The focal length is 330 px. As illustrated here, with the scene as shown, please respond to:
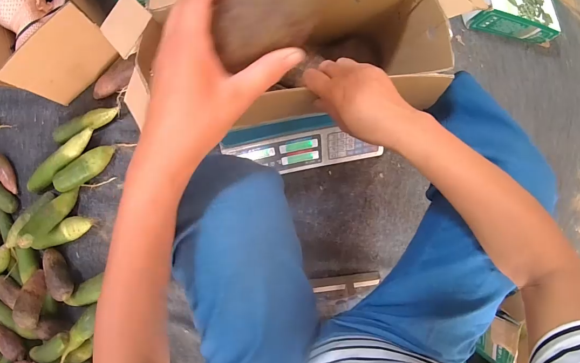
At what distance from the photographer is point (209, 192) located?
0.25 meters

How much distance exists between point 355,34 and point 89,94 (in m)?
0.62

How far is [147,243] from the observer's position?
0.20 m

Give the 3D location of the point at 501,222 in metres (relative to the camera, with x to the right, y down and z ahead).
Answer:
(0.193, 0.032, 0.257)

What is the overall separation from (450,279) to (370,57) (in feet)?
1.33

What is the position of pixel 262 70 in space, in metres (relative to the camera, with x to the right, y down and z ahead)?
(-0.018, -0.075, 0.216)

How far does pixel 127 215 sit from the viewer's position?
8.06 inches

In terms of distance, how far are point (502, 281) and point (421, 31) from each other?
0.36 metres

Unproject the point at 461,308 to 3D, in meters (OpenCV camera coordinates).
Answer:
(0.212, 0.151, 0.347)

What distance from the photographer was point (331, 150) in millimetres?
682

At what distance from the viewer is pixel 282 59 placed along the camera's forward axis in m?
0.22

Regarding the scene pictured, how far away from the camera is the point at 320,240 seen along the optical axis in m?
0.72

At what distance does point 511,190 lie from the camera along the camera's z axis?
0.26 meters

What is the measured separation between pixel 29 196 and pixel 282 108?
76.7cm

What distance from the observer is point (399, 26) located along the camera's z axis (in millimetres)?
493

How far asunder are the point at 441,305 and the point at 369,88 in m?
0.27

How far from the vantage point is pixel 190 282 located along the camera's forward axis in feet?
0.90

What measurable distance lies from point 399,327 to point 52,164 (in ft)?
2.61
